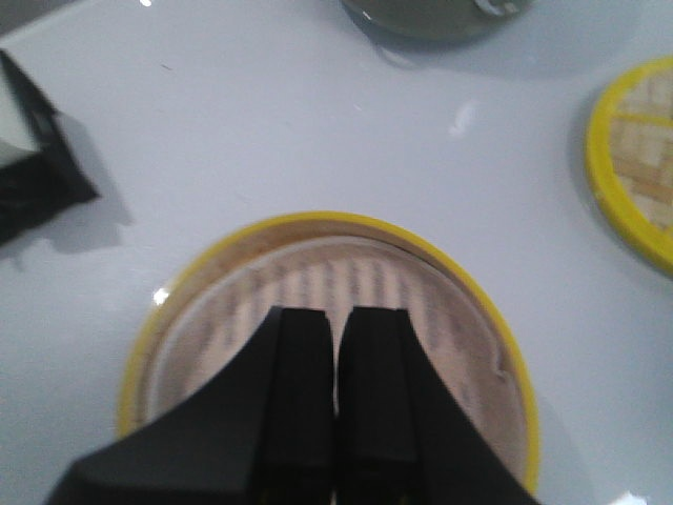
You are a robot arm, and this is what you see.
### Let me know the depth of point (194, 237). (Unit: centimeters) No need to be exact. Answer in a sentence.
Point (194, 237) lies at roughly 44 cm from the camera.

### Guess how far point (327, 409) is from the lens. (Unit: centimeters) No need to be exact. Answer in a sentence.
Point (327, 409) lies at roughly 8 cm from the camera.

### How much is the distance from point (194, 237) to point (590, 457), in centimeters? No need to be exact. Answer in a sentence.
The distance from point (194, 237) to point (590, 457) is 34 cm.

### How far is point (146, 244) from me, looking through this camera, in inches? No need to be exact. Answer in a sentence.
In camera coordinates, point (146, 244) has a depth of 17 in.

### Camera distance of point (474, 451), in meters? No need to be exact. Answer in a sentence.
Point (474, 451) lies at roughly 0.07 m from the camera.

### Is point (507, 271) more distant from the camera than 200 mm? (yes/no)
Yes.

